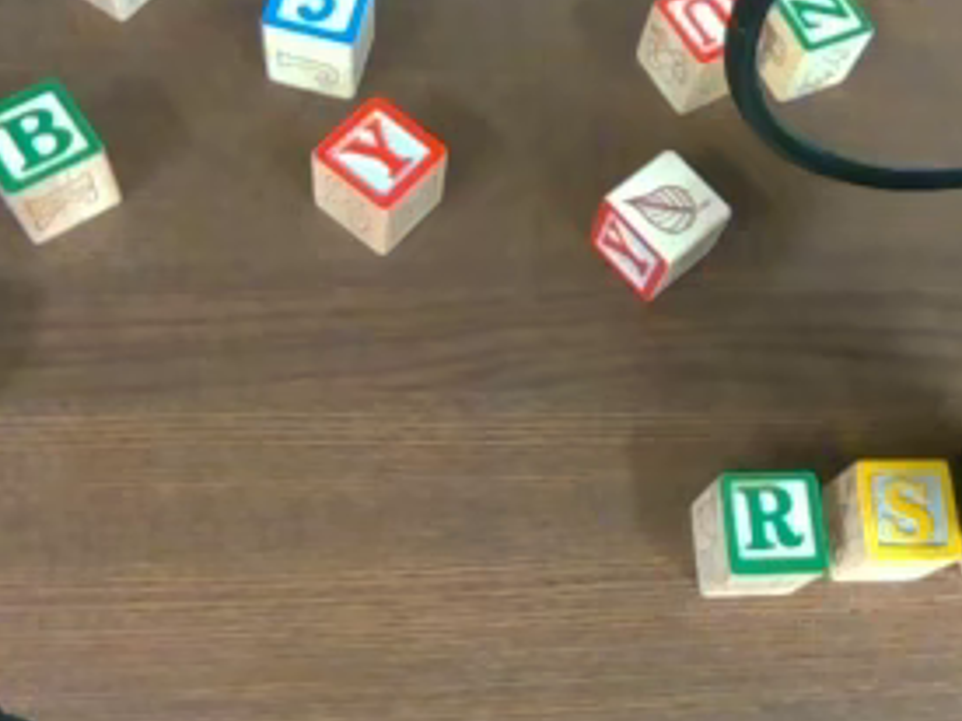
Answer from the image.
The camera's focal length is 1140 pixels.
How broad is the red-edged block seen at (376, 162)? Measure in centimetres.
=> 3.9 centimeters
